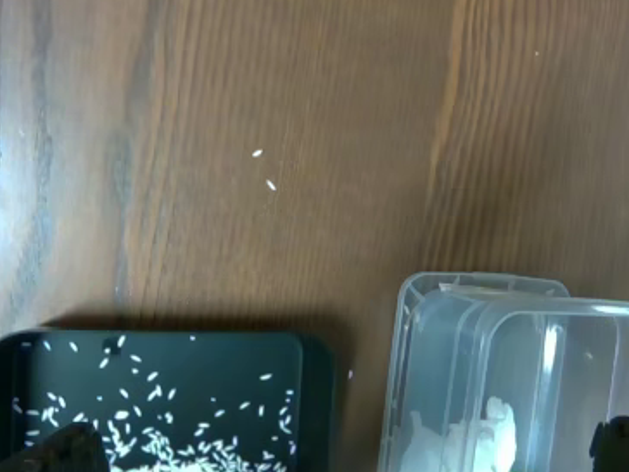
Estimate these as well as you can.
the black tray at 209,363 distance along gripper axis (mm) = 211
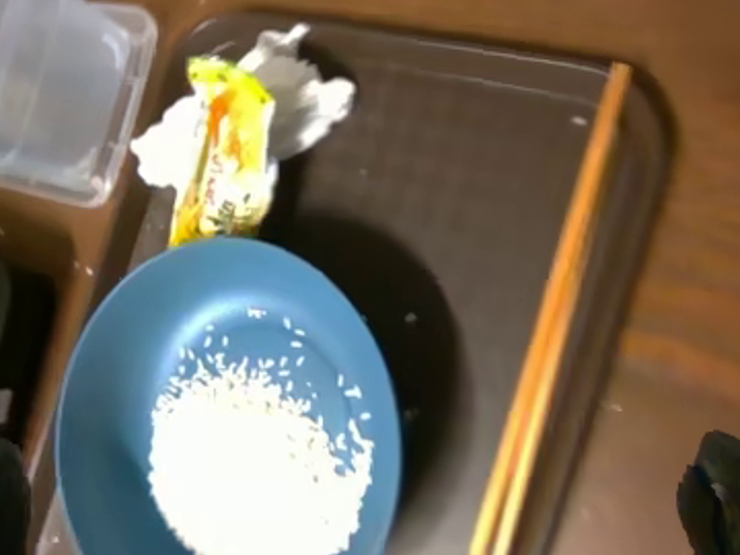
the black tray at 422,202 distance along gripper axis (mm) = 262
